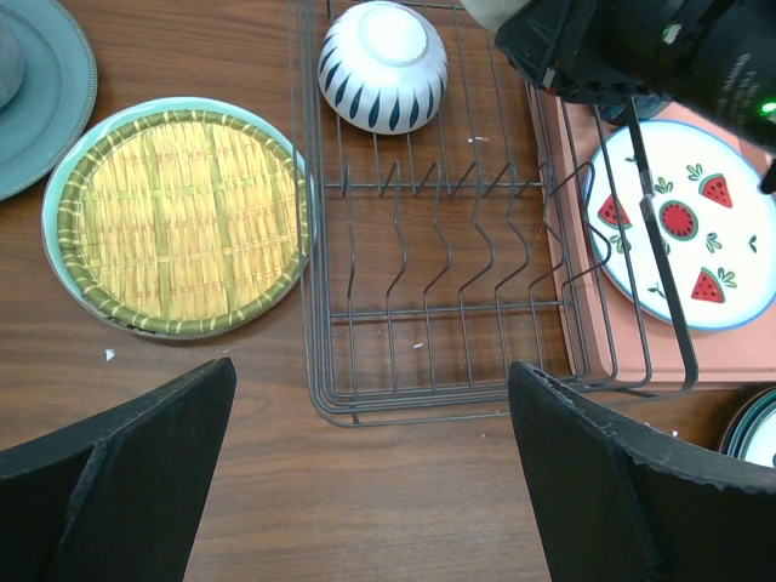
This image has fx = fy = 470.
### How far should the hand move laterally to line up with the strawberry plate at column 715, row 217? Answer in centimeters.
31.5 right

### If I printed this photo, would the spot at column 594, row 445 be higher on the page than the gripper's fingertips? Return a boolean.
False

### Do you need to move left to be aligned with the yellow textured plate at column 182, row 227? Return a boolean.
True

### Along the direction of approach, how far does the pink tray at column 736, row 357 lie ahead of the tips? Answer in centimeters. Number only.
15.6

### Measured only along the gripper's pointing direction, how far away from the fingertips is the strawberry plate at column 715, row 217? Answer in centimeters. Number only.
26.9

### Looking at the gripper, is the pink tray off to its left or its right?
right

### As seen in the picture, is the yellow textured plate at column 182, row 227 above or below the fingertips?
Above

